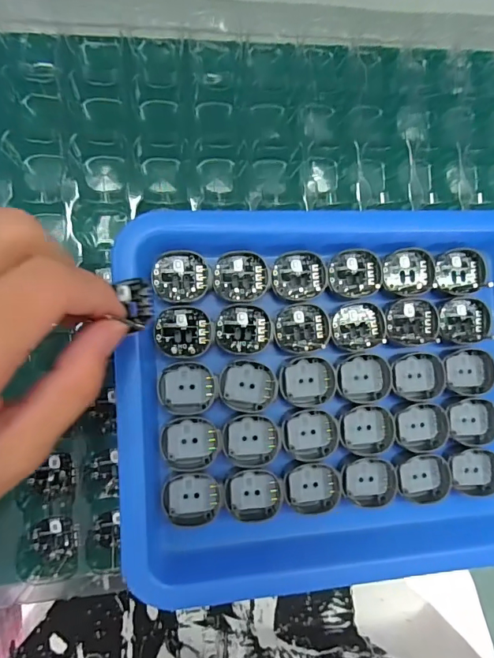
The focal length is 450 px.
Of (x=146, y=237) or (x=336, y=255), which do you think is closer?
(x=146, y=237)

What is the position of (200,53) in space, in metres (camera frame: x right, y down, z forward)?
(-0.026, -0.158, 0.255)

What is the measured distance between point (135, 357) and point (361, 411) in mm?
117

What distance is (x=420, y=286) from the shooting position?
0.773 feet

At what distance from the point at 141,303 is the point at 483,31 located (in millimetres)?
258

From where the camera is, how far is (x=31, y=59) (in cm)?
24.1

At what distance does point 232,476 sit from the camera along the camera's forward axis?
21.7 cm

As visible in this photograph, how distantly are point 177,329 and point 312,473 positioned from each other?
0.325ft

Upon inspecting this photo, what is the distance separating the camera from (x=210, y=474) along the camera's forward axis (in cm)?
21.6

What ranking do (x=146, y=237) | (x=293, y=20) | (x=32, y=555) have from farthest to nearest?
(x=293, y=20) → (x=32, y=555) → (x=146, y=237)

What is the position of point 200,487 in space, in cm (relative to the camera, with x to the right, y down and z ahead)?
(-2.3, 7.6, 21.5)

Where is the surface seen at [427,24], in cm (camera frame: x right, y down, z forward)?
(10.4, -17.5, 25.6)

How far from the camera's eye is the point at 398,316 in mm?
233

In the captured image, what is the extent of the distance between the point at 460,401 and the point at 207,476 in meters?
0.140

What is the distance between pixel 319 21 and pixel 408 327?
18.1cm

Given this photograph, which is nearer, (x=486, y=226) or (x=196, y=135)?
(x=486, y=226)

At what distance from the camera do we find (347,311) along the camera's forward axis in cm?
23.0

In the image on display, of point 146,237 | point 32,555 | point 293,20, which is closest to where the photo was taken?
point 146,237

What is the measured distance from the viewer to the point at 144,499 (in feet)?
0.641

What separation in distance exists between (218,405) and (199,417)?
11mm

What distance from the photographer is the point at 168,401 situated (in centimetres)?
21.5

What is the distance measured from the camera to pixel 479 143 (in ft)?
0.943

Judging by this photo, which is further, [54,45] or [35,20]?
[54,45]
